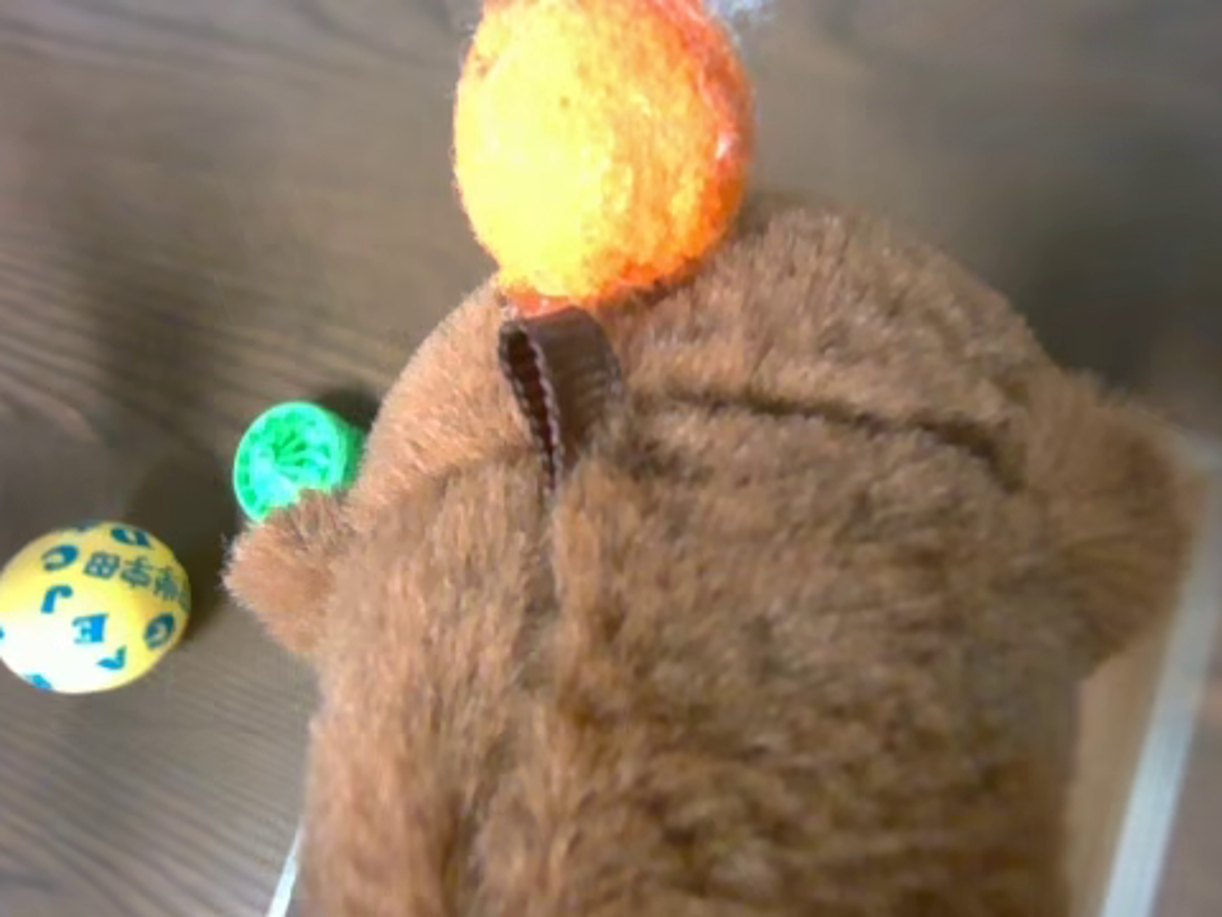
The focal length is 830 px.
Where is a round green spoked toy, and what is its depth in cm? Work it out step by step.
Position in the image: (299, 457)
Opposite edges: (236, 476), (354, 428)
Apparent size = √((354 - 236)² + (476 - 428)²) = 127 px
True size ≈ 5.3 cm
Depth = focal length × true size / apparent size = 830 × 5.3 / 127 = 34.6 cm
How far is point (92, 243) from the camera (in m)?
0.42
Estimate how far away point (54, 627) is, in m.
0.30
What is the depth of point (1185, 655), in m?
0.26
